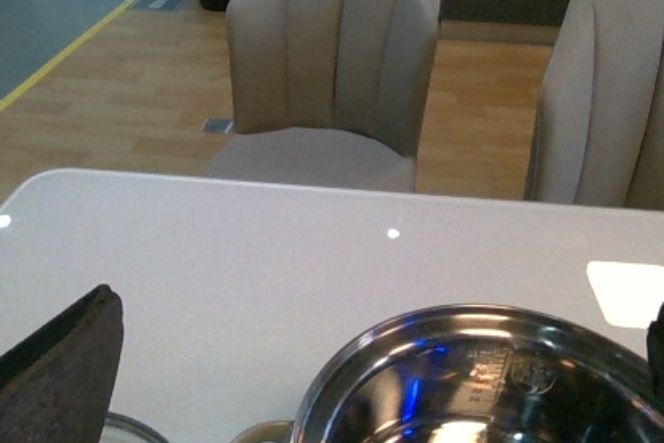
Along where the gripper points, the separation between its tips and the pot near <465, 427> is 201 millimeters.
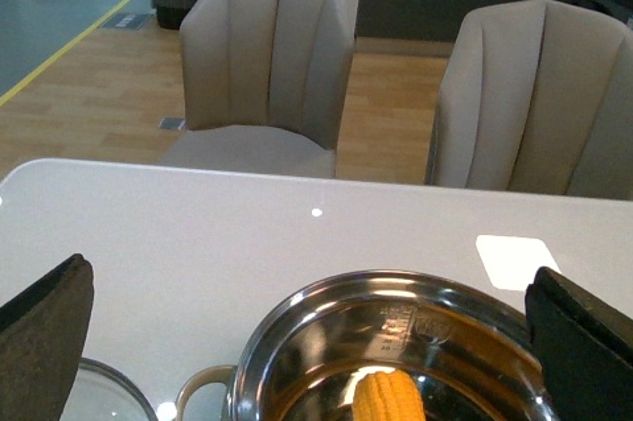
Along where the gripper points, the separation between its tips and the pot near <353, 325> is 206 millimeters.
